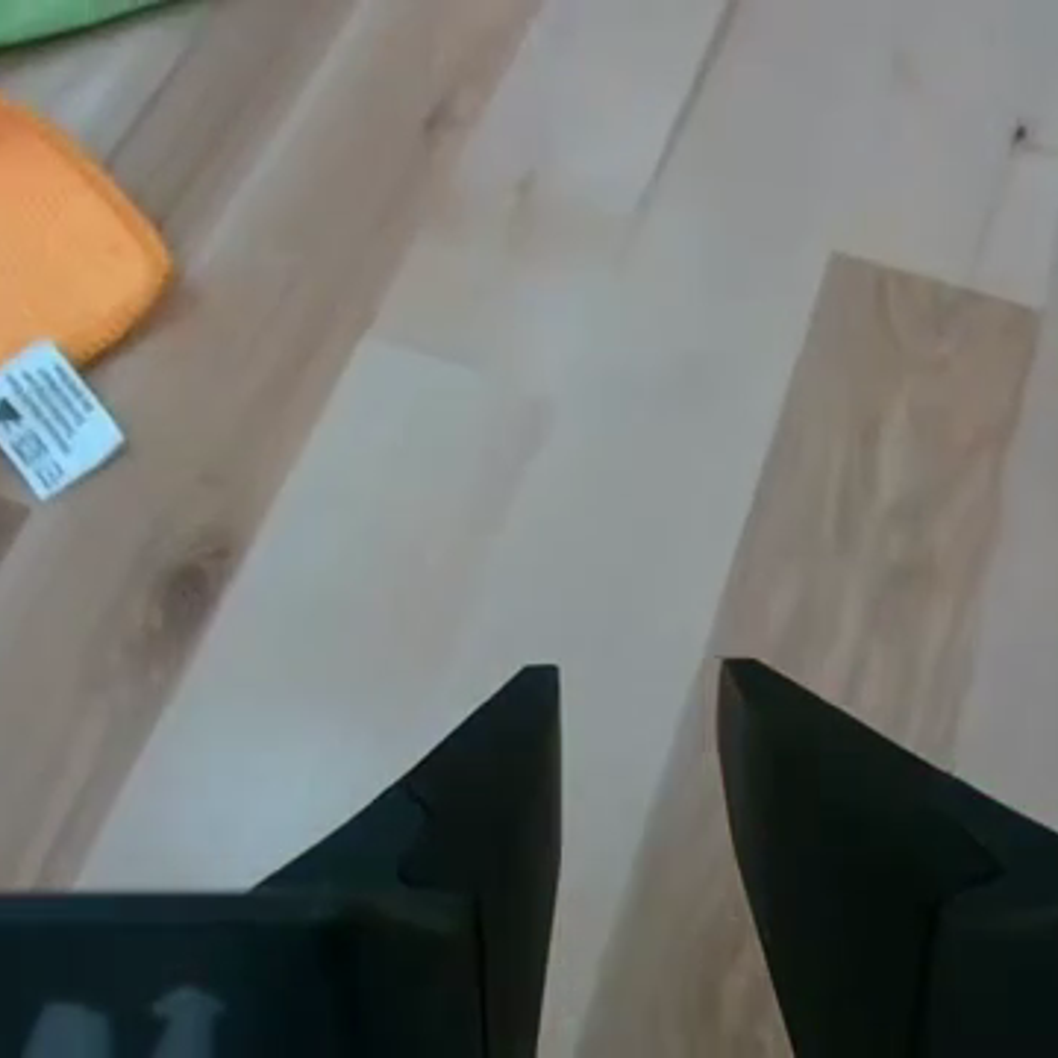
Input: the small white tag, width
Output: 0.020 m
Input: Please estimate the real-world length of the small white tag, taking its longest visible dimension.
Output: 0.029 m
